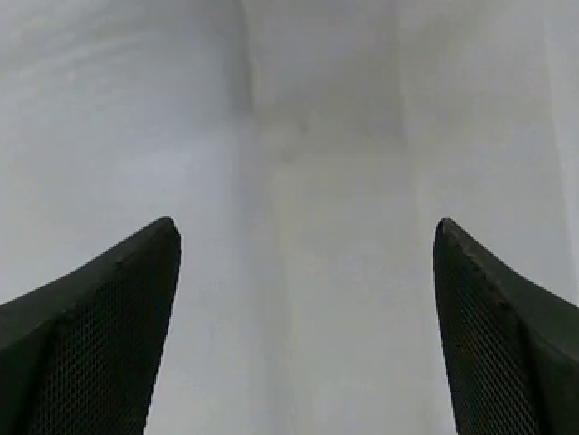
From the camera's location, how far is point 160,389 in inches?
10.83

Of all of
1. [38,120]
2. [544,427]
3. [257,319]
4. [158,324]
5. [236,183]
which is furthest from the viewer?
[257,319]

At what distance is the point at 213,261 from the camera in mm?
236

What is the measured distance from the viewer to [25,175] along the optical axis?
0.206 m

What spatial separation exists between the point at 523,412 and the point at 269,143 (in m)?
0.142

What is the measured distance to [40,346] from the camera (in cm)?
8.2

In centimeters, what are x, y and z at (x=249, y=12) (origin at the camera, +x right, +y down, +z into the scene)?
(-1.1, -5.8, 18.1)

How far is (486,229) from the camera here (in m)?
0.241

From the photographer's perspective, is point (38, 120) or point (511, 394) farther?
point (38, 120)

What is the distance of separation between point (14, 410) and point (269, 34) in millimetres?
134

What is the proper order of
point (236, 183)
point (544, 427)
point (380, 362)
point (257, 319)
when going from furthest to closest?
point (380, 362) → point (257, 319) → point (236, 183) → point (544, 427)

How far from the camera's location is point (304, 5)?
180 mm

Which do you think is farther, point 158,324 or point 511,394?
point 158,324

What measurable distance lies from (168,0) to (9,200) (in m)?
0.084

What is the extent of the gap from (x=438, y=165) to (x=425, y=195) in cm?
1.3

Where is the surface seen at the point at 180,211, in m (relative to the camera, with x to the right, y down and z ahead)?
(-0.036, -0.002, 0.221)

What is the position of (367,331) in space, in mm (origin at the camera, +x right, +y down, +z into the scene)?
(32, 46, 268)

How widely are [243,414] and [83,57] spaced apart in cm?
17.3

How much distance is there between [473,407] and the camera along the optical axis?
0.344ft

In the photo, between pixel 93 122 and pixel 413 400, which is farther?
pixel 413 400

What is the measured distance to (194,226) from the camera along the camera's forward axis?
0.225m

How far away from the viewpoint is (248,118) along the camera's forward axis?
0.665 feet

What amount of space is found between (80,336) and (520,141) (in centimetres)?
17.0
